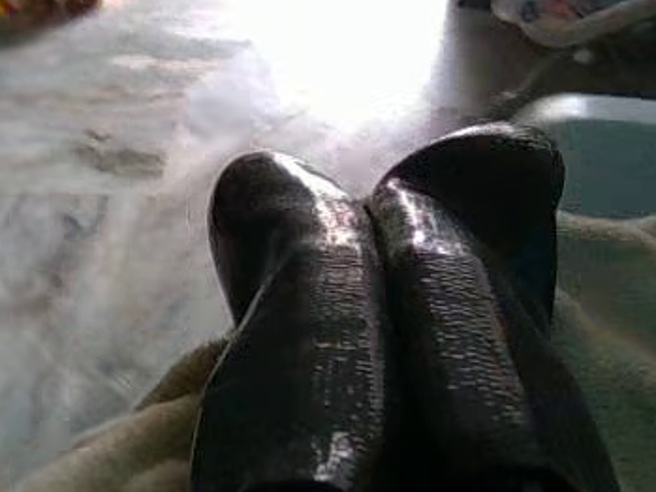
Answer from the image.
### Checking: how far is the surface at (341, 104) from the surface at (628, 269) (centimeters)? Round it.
125

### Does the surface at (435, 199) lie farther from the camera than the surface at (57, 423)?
Nope

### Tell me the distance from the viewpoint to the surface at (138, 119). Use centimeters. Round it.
134

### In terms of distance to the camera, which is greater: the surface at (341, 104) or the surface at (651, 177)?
surface at (341, 104)

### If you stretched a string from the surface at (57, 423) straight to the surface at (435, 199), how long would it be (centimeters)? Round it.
95

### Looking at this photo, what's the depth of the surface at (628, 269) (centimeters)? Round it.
12

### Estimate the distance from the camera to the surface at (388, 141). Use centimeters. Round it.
127

